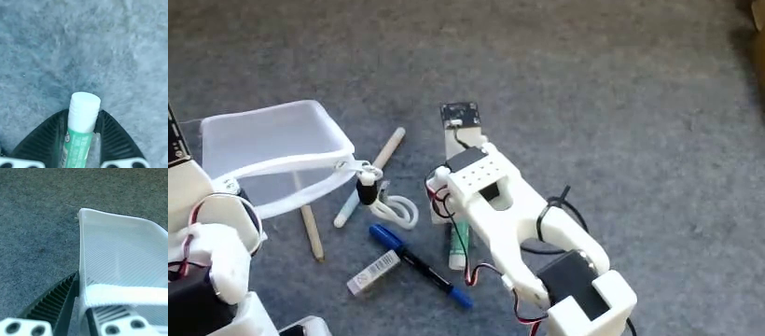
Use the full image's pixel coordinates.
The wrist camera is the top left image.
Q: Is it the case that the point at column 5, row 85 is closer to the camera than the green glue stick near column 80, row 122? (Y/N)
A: N
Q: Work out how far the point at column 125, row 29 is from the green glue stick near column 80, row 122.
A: 73mm
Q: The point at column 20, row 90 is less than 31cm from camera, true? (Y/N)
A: Y
